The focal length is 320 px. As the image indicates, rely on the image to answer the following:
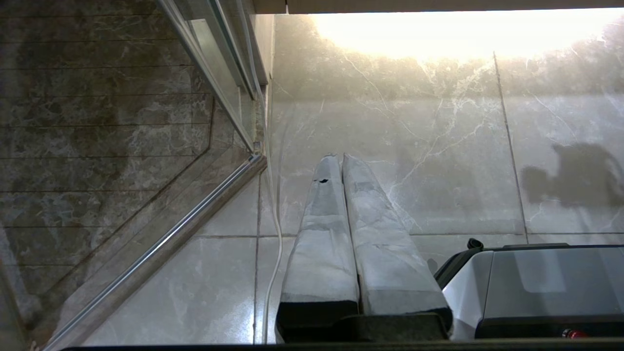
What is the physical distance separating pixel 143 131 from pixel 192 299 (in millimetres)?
383

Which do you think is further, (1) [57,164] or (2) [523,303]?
(1) [57,164]

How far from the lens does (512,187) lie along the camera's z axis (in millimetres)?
690

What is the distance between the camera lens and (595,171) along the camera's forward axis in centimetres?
69.4

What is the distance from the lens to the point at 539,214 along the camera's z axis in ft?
2.208

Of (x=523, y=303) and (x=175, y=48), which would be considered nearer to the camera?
(x=523, y=303)

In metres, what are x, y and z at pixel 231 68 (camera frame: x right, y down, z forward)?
(-0.139, -0.201, 0.567)

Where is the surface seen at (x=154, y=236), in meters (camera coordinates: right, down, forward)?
(-0.306, 0.109, 0.625)

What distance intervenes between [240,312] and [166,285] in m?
0.158

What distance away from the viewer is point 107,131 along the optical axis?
70.9cm

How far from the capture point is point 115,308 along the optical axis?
0.620m

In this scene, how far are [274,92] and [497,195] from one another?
55.9 centimetres

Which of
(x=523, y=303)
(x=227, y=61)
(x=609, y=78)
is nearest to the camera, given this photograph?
(x=523, y=303)

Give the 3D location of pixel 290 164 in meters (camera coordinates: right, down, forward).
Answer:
(-0.043, -0.038, 0.717)

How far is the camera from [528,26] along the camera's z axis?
80.0 cm

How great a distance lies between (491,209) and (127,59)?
2.975ft

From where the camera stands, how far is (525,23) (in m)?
0.802

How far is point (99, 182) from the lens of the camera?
67.5cm

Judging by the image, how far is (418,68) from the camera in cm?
77.4

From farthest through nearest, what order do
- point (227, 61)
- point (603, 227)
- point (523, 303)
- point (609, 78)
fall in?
point (609, 78)
point (603, 227)
point (227, 61)
point (523, 303)

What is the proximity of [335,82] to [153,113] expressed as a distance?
17.01 inches

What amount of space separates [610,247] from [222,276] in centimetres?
61.2

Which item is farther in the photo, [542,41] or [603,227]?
[542,41]
